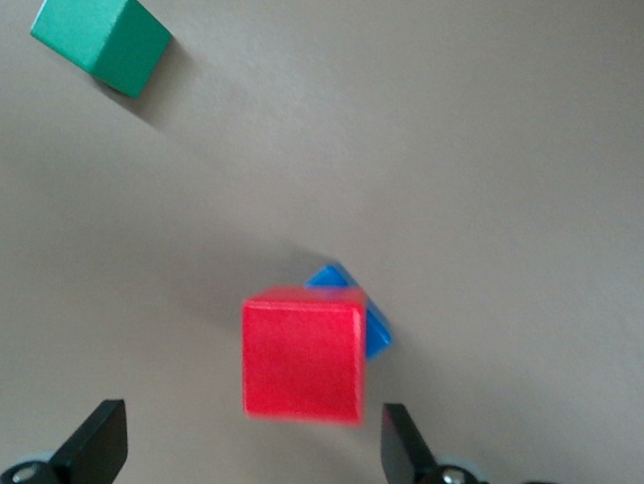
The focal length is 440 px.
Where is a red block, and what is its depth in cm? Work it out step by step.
Location: (302, 334)
Edges: (243, 352), (363, 355)
Span in pixels = √((363 − 243)² + (355 − 352)²) = 120 px
True span ≈ 5.1 cm
Distance = focal length × true span / span in pixels = 440 × 5.1 / 120 = 18.7 cm
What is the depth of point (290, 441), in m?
0.30
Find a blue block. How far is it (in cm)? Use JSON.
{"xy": [333, 275], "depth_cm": 25.1}
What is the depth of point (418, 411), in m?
0.28
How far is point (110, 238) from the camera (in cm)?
31.6
